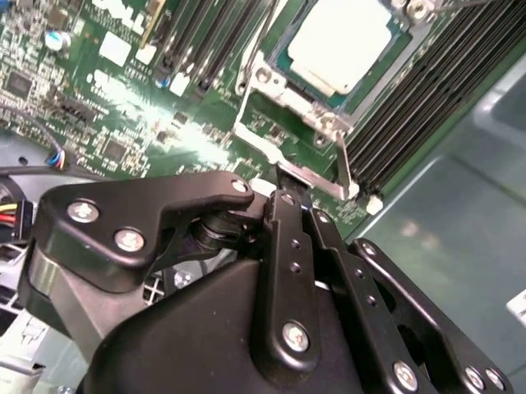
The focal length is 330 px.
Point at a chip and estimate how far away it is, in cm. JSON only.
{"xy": [19, 85], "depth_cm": 17.5}
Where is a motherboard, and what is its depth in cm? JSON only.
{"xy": [149, 88], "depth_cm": 17.9}
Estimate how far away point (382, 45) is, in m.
0.17
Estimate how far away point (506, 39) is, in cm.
17.5
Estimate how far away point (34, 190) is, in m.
0.22
